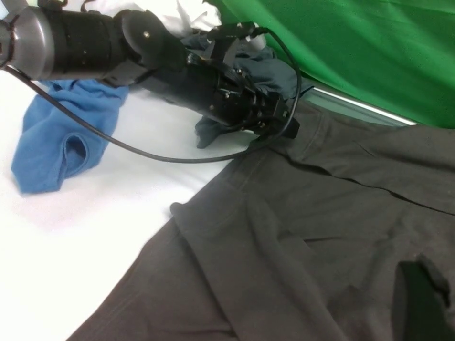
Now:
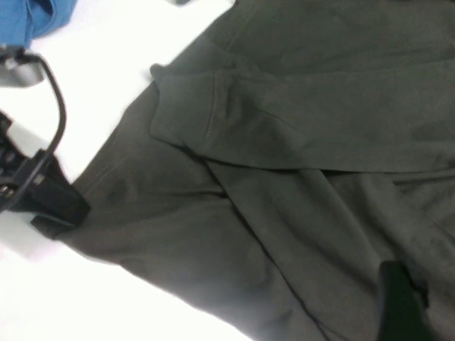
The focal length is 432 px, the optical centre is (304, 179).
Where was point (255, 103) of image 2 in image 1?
[265, 239]
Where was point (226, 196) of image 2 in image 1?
[233, 332]
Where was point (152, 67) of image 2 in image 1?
[171, 205]
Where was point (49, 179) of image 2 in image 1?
moved
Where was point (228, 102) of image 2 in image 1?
[239, 238]
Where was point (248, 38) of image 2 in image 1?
[260, 179]
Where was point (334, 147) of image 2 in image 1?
[340, 282]
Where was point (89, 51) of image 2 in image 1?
[114, 190]
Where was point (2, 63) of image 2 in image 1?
moved
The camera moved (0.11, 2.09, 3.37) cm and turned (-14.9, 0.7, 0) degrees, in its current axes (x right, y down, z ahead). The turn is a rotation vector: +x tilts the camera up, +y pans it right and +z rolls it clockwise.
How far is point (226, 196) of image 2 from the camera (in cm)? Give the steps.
In image 1: (233, 332)
Lens distortion: small
With the camera's turn undone = (233, 332) rotated by (14.9, -0.7, 0) degrees = (232, 214)
Shift in y = 214 − 196 = 18 px
Pixels from centre = 214 − 179 = 35 px
Depth = (focal length × move down − pixels from centre × move ahead) / shift = (432 × 2.09 − 35 × 3.37) / 18 = (902.88 − 117.95) / 18 = 784.93 / 18 = 43.6 cm
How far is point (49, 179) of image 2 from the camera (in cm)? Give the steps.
In image 1: it moved, so can't triangulate
Depth ≈ 35.3 cm
